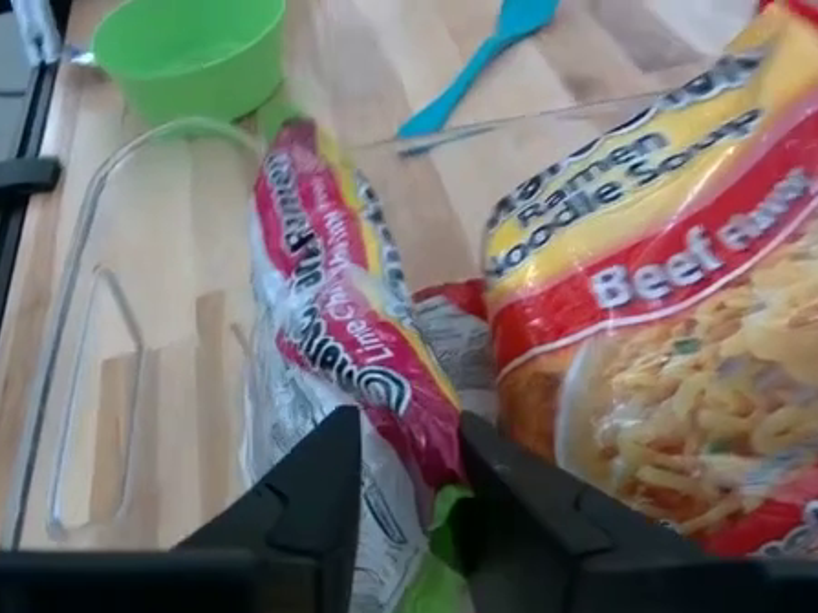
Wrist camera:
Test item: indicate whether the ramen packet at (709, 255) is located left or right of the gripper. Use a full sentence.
With respect to the fingers, the ramen packet at (709, 255) is located on the right.

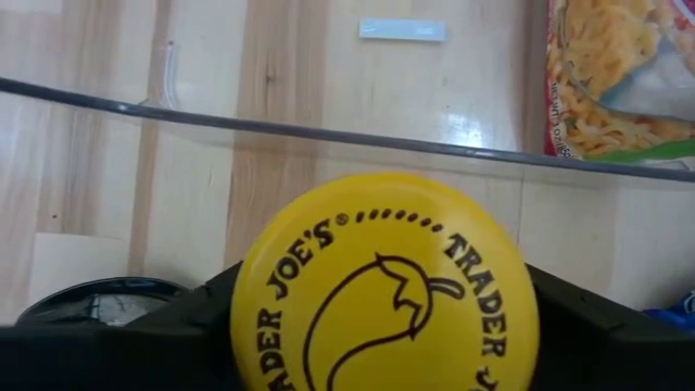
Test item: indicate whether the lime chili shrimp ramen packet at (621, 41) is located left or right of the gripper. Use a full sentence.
With respect to the fingers, the lime chili shrimp ramen packet at (621, 41) is located on the right.

